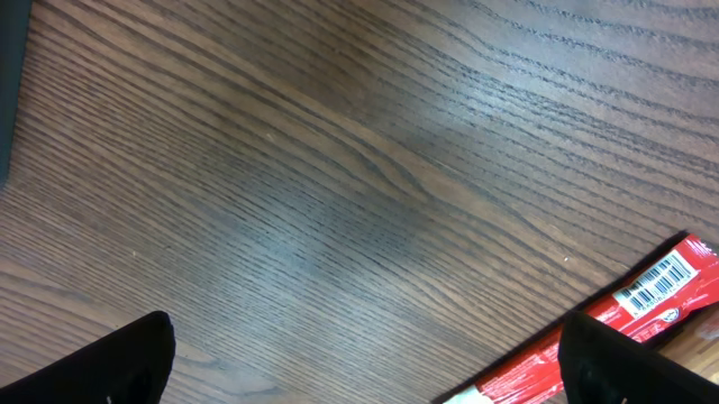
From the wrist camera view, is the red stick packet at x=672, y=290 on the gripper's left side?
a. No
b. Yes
a.
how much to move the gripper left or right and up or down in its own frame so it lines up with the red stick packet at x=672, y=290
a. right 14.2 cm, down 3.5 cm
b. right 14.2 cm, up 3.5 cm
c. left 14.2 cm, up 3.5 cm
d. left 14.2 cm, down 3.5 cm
a.
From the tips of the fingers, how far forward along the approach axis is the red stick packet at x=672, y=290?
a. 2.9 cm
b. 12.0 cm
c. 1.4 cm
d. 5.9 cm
d.
